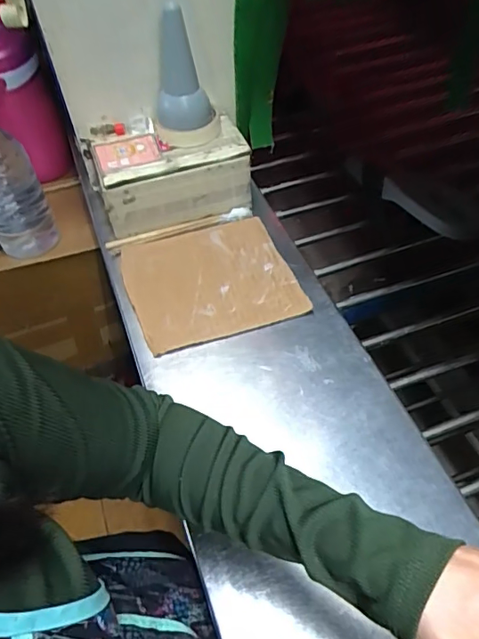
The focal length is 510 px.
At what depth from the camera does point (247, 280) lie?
611mm

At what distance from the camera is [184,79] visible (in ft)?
2.197

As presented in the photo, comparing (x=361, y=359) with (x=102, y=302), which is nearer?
(x=361, y=359)

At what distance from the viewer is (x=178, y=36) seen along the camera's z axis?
0.598 metres

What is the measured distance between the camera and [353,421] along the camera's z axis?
0.494 meters

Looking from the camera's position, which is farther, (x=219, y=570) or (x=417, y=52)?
(x=417, y=52)

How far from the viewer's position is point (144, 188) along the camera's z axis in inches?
24.61

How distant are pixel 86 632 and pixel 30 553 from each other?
0.163 ft

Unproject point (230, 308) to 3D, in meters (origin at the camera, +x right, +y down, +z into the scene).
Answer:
(-0.011, -0.013, 0.583)

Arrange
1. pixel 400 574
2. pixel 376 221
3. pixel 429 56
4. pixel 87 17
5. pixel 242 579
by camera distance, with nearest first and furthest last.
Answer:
1. pixel 400 574
2. pixel 242 579
3. pixel 87 17
4. pixel 376 221
5. pixel 429 56

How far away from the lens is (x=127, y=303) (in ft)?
1.968

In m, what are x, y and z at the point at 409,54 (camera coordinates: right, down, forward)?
(0.346, -0.540, 1.030)

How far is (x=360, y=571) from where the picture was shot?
25.4 cm

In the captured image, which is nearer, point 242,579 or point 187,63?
point 242,579

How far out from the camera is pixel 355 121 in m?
0.967

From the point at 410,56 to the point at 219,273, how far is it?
73.4cm

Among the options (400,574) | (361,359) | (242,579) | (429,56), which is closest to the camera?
(400,574)

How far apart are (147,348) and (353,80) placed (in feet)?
2.589

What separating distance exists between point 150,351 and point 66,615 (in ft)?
1.125

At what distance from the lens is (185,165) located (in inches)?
24.59

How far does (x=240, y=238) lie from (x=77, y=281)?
348mm

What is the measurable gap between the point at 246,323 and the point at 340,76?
0.709 meters

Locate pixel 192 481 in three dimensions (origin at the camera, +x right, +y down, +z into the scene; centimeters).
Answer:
(-3.1, 10.7, 33.5)
